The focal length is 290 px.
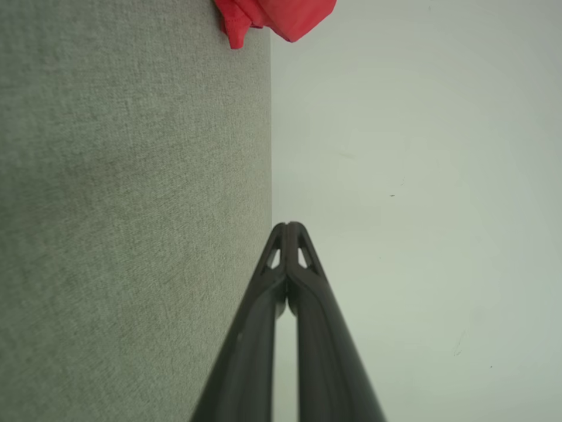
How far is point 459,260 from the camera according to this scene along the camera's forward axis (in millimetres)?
430

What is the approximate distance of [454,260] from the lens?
1.417 ft

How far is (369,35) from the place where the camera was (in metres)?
0.399

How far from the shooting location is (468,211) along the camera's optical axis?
16.05 inches

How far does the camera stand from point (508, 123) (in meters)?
0.376

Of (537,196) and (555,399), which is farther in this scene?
(555,399)

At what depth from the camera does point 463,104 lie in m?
0.379

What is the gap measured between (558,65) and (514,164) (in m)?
0.143

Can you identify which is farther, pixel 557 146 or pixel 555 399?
pixel 555 399

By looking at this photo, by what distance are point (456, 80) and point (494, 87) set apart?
5.2 centimetres

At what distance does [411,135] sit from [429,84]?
7.1 cm

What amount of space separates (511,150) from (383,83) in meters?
0.197

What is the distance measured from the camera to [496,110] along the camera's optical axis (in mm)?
374

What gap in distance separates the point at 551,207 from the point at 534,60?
20.6 centimetres

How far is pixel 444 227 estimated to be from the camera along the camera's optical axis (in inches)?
16.53

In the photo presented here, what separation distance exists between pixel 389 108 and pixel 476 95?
11.3 cm

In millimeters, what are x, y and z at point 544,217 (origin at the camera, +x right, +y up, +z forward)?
(382, -9, 404)

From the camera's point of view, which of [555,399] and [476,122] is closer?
[476,122]

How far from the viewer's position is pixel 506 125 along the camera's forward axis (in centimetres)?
37.6

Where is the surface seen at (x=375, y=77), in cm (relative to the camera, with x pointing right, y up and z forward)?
(13.4, 19.1, 40.2)

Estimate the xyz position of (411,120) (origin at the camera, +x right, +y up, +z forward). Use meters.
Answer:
(0.182, 0.127, 0.397)
